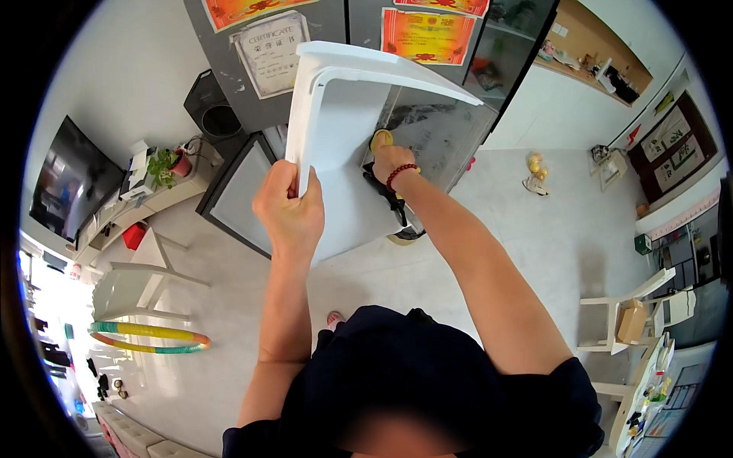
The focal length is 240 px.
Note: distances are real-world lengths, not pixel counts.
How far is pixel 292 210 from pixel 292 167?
0.142 ft

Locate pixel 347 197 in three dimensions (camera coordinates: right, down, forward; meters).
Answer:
(-0.062, -0.068, 0.495)

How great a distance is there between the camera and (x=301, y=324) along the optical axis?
0.281m

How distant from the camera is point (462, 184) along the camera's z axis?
1.678 metres

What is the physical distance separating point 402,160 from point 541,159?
195.9 cm

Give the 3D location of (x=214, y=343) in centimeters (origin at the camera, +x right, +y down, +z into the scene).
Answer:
(-116.1, 81.4, 123.6)

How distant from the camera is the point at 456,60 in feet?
1.999

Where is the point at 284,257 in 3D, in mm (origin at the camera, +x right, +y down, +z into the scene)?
(-101, 31, 243)

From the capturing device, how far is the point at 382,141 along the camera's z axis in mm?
496

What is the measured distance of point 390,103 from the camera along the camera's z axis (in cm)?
46.8

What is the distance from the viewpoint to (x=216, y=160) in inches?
54.81

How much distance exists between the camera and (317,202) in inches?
9.37

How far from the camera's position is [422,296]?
135.9 centimetres

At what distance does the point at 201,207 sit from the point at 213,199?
0.053 metres

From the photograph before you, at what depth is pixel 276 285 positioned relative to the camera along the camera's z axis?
257 millimetres
